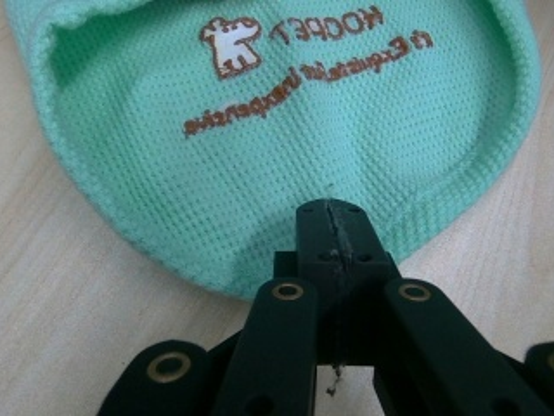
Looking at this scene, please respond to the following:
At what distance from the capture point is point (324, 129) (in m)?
0.121

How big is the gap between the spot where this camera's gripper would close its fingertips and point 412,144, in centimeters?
4.4

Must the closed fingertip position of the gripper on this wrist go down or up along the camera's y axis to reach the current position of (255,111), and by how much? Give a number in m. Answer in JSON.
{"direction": "up", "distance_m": 0.034}

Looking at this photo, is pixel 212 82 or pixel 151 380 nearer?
pixel 151 380

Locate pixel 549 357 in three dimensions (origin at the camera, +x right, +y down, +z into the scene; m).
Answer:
(0.042, 0.023, 0.055)

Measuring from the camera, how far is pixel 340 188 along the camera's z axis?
0.100 metres

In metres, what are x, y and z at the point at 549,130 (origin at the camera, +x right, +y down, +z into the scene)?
(0.100, -0.028, 0.133)

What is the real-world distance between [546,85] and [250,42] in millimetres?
113

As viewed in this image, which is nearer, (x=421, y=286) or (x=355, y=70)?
(x=421, y=286)

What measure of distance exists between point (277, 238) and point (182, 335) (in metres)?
0.040

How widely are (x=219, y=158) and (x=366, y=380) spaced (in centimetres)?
6.9

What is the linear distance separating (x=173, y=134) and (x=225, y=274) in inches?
1.55

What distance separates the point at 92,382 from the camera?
0.101 meters

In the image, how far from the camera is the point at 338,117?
4.87 inches

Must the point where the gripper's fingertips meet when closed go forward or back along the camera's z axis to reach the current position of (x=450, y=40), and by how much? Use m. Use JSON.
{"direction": "forward", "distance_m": 0.025}

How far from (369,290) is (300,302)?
0.016 meters

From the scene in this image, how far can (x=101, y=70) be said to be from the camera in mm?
101

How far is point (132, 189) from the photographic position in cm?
9.6

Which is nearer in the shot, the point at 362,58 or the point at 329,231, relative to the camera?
the point at 329,231

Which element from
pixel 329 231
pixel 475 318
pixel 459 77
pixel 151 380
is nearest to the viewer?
pixel 151 380

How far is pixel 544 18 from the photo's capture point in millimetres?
147

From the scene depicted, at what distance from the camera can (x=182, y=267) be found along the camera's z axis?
10.0 centimetres

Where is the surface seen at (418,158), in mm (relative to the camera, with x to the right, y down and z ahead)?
(47, -17, 124)

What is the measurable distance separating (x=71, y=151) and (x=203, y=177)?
32 mm

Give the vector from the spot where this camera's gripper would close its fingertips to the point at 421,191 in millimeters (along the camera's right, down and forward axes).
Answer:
(30, -13, 2)

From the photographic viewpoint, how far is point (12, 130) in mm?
118

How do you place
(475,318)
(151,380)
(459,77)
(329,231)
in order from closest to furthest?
(151,380) → (329,231) → (475,318) → (459,77)
